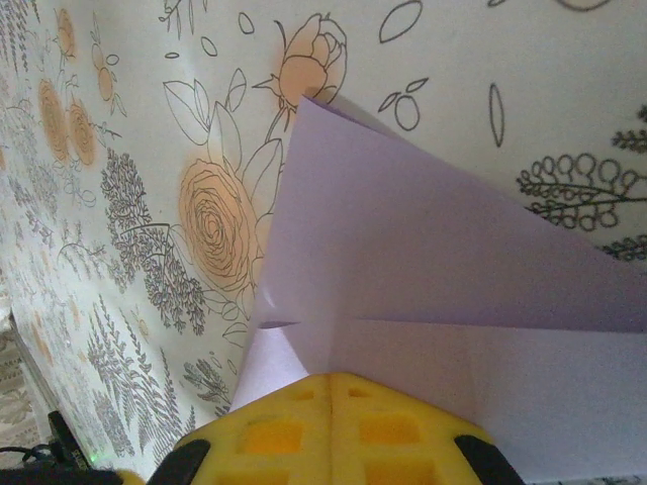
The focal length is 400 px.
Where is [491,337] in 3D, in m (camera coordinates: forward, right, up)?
(0.063, 0.027, -0.015)

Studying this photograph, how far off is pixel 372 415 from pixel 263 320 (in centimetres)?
4.4

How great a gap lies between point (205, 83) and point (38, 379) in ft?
1.862

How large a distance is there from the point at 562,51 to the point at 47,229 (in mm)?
311

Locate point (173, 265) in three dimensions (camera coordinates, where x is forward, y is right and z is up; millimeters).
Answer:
(140, -55, -8)

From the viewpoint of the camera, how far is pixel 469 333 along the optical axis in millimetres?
66

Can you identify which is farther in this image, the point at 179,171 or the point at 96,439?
the point at 96,439

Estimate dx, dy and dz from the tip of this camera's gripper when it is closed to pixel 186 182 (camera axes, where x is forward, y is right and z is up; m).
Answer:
(0.026, -0.044, 0.054)

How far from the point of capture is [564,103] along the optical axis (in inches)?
1.94

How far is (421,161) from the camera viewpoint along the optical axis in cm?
6.4

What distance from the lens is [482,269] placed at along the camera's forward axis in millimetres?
61

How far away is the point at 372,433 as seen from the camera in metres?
0.071

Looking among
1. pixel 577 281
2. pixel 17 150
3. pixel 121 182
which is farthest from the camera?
pixel 17 150

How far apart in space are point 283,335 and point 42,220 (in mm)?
254

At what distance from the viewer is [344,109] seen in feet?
0.239

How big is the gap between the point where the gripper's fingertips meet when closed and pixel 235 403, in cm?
5.1

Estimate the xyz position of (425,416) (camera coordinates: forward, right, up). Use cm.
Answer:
(6.9, 1.7, -3.1)

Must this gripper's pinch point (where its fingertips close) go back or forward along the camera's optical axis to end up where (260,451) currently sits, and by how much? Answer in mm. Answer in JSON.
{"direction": "back", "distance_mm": 23}

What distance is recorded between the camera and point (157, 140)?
0.126 metres

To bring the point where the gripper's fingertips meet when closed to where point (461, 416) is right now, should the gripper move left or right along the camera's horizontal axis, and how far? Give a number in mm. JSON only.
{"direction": "right", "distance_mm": 23}

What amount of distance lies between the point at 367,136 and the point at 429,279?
27 millimetres

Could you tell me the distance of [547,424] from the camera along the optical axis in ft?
0.197

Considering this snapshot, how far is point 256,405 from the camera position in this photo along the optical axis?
2.92 inches

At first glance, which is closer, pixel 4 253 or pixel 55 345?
pixel 55 345

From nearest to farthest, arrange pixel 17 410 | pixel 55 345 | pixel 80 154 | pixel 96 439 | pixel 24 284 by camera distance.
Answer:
1. pixel 80 154
2. pixel 96 439
3. pixel 55 345
4. pixel 24 284
5. pixel 17 410

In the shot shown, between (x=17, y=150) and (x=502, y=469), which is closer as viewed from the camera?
(x=502, y=469)

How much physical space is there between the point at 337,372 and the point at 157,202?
89 millimetres
